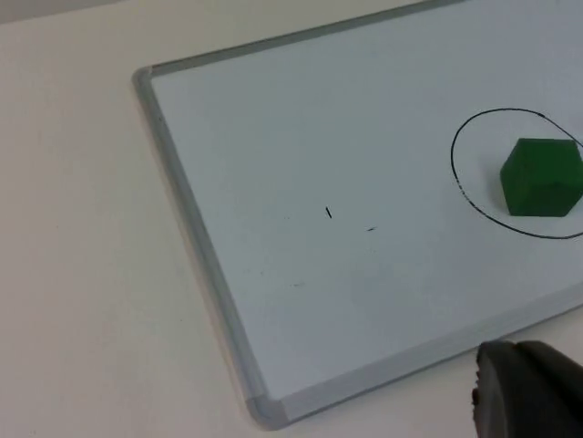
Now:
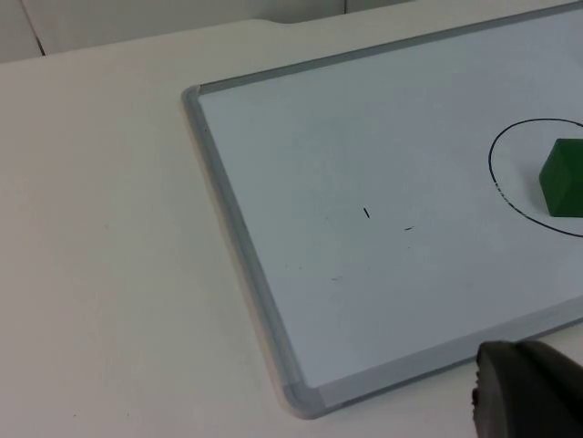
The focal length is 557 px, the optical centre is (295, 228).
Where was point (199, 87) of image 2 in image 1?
[151, 68]
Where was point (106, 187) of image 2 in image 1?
[53, 183]
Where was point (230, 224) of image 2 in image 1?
[189, 225]
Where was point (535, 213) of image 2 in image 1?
[495, 212]
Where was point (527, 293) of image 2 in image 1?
[485, 296]
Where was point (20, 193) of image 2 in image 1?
out of view
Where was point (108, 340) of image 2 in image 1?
[63, 355]
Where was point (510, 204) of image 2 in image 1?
[471, 203]
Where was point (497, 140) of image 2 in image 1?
[459, 132]
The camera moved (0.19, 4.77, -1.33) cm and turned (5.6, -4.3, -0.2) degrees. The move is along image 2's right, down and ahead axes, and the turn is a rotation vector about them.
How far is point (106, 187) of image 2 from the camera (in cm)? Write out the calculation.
Match in image 1: (53, 183)
Lens distortion: small
Corrected for the turn = (53, 183) rotated by (-5.6, 4.3, 0.2) degrees = (102, 237)
Shift in y = 237 − 187 = 50 px
Pixels from centre = 237 − 228 = 9 px
Depth = (focal length × move down − pixels from centre × move ahead) / shift = (557 × 4.77 − 9 × (-1.33)) / 50 = (2656.89 − (-11.97)) / 50 = 2668.86 / 50 = 53.4 cm
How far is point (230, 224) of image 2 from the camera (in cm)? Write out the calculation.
Match in image 1: (189, 225)
Lens distortion: small
Corrected for the turn = (189, 225) rotated by (-5.6, 4.3, 0.2) degrees = (231, 279)
Shift in y = 279 − 224 = 55 px
Pixels from centre = 279 − 228 = 51 px
Depth = (focal length × move down − pixels from centre × move ahead) / shift = (557 × 4.77 − 51 × (-1.33)) / 55 = (2656.89 − (-67.83)) / 55 = 2724.72 / 55 = 49.5 cm
